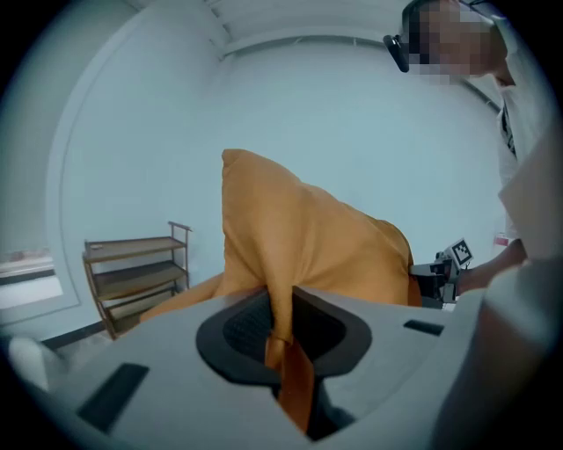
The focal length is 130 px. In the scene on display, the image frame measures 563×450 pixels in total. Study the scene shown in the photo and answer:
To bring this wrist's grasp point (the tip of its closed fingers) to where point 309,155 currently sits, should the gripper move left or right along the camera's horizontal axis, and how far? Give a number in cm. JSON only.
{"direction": "right", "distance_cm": 18.1}

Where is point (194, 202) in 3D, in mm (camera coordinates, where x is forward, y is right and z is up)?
(1027, -723, 172)

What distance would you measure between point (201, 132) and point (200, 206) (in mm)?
716

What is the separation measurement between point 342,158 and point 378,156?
0.761ft

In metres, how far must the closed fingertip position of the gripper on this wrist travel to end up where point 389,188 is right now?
0.870

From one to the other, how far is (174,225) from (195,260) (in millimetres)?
360

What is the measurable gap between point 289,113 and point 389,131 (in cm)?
68.4

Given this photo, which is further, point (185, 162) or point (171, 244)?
point (185, 162)

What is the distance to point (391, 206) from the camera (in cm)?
64.0

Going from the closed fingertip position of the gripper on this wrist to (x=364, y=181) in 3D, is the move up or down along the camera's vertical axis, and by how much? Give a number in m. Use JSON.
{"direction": "up", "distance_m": 0.295}

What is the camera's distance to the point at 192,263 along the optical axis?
3.502 ft

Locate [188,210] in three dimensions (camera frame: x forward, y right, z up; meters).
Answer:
(1.052, -0.805, 0.108)

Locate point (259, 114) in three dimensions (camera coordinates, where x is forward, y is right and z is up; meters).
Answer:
(0.847, -0.152, 0.828)

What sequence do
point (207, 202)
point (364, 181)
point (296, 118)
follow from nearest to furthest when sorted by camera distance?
1. point (364, 181)
2. point (296, 118)
3. point (207, 202)

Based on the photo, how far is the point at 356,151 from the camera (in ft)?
2.244

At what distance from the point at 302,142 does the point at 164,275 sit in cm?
133.4

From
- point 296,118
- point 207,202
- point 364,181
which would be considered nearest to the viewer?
point 364,181

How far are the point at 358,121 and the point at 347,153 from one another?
0.259m

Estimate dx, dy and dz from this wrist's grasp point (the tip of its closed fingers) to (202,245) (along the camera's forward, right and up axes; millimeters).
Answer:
(915, -651, -142)

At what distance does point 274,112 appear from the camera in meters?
0.815

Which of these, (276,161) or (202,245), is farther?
(202,245)

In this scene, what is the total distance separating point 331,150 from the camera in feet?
2.389

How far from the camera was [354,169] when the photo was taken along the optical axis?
69.4 cm

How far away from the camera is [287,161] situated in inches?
31.82

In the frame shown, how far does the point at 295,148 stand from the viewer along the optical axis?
0.791 metres

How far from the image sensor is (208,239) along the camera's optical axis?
39.61 inches

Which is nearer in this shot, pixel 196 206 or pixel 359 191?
pixel 359 191
